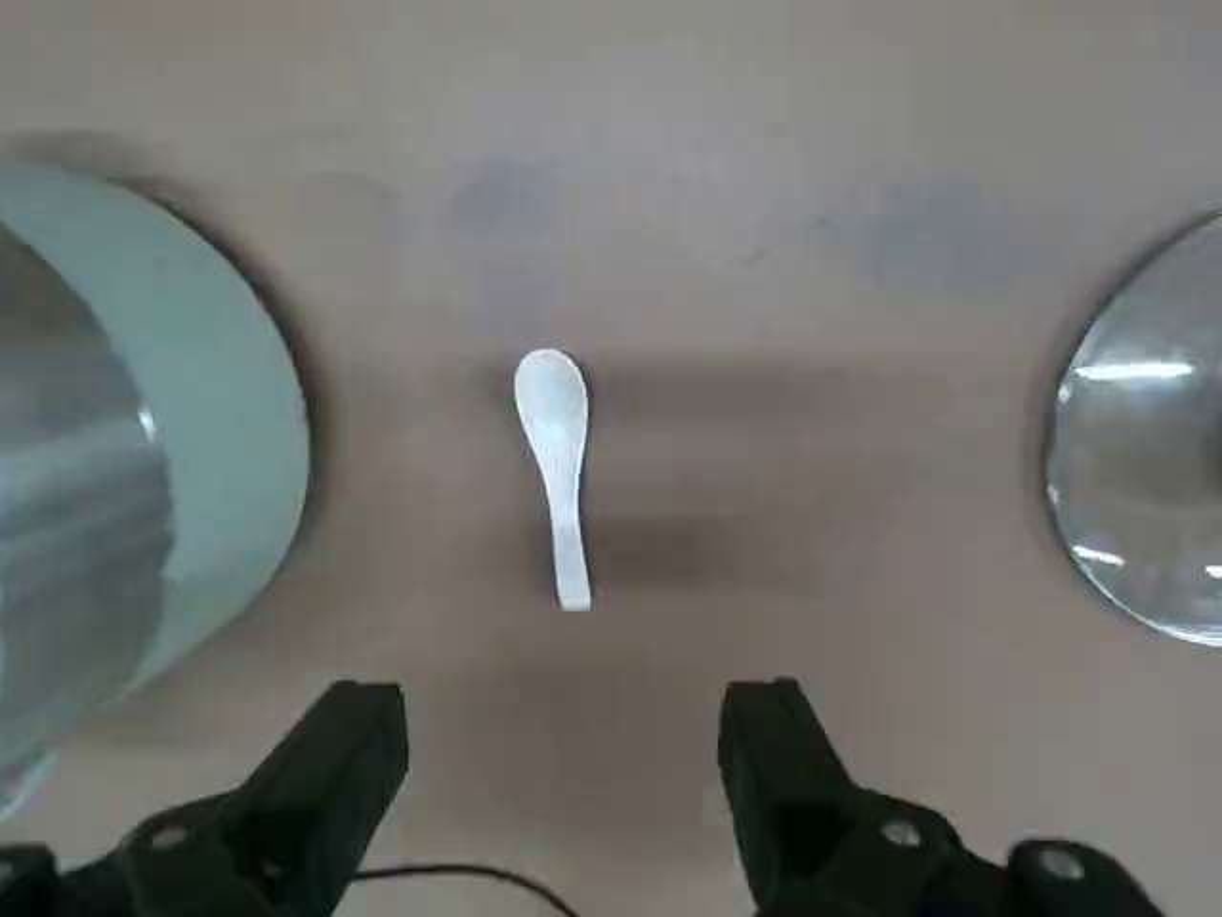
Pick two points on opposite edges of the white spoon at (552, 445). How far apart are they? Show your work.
True span ≈ 13.1 cm
Opposite edges: (552, 348), (554, 583)
Span in pixels = √((554 − 552)² + (583 − 348)²) = 235 px
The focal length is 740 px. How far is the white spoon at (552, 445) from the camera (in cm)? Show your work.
Depth = focal length × true span / span in pixels = 740 × 13.1 / 235 = 41.3 cm
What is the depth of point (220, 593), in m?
0.321
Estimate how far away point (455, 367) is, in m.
0.384
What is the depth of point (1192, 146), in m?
0.348
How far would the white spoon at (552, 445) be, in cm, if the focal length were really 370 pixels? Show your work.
Depth = focal length × true span / span in pixels = 370 × 13.1 / 235 = 20.6 cm
